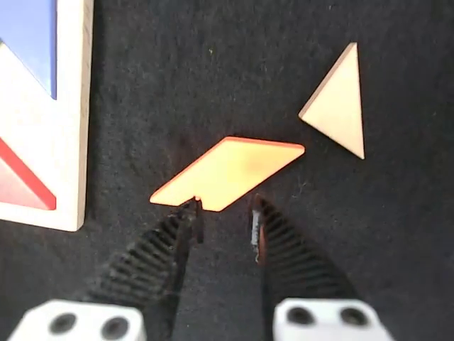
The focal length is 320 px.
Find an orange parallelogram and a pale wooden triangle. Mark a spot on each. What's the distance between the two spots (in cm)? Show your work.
Orange parallelogram: at (228, 172), depth: about 14.5 cm
Pale wooden triangle: at (340, 106), depth: about 13.5 cm
Offset in the image plane: about 5.4 cm
Depth offset = 14.5 - 13.5 = 1.0 cm
Straight-line distance = sqrt(offset in the image plane^2 + depth offset^2) = sqrt(5.4^2 + 1.0^2) = 5.5 cm
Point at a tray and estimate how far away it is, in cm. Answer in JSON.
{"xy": [73, 114], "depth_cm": 14.0}
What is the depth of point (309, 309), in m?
0.077
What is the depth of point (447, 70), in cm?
13.7
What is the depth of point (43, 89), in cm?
14.0
